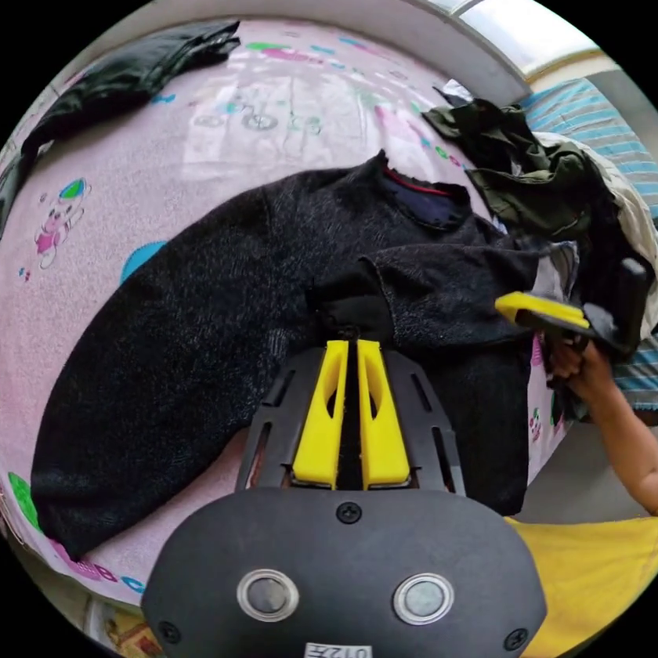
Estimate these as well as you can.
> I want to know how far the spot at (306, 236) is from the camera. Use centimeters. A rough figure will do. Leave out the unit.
23
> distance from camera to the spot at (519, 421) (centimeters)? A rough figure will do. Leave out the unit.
33
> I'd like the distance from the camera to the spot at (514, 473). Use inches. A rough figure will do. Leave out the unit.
12
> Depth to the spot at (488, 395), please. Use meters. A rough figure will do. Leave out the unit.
0.30
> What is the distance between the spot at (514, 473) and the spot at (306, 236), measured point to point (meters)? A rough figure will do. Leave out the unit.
0.60
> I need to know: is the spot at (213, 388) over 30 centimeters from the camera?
nope
